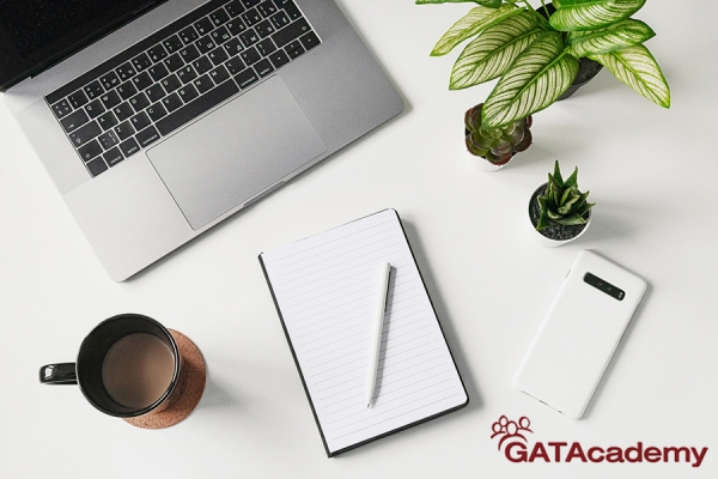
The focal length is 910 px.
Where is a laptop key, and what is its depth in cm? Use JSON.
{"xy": [196, 107], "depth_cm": 91.1}
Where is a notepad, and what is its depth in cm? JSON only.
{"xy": [344, 327], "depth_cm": 88.4}
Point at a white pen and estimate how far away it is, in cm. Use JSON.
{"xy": [377, 332], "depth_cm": 87.3}
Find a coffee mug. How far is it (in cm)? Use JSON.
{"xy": [123, 367], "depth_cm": 83.9}
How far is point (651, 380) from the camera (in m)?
0.881
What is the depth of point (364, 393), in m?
0.868
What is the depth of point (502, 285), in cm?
89.9
